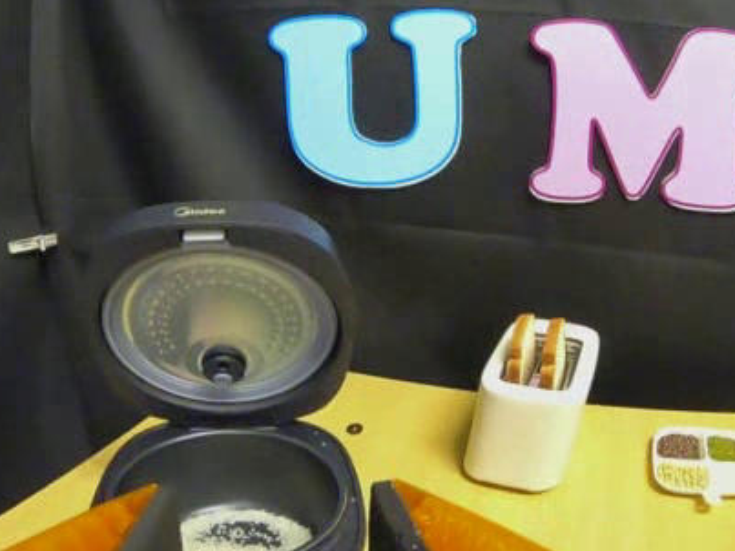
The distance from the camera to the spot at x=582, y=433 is 78.9 centimetres.
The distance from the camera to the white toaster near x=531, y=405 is 62.0 centimetres.
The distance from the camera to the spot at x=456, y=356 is 99.5 centimetres.
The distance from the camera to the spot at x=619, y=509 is 60.2 centimetres.
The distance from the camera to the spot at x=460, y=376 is 100.3 centimetres.
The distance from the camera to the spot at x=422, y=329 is 99.6 centimetres.
